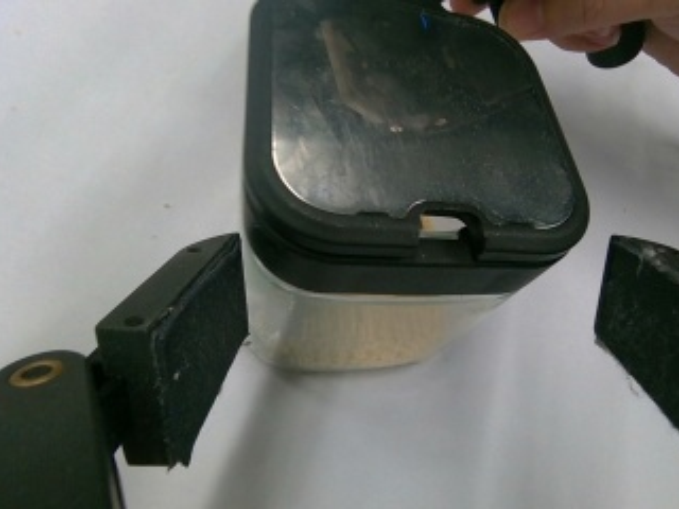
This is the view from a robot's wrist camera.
1. So which is further, point (x=463, y=365) or the container at (x=404, y=191)? Format: JSON
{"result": "point (x=463, y=365)"}
2. What depth does the camera see point (x=1, y=41) at, in cm? Roughly is fine. Format: JSON
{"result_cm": 20}
3. Can you tell how far point (x=620, y=109) is from the camera, in cm? Roughly is fine. Format: JSON
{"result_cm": 26}
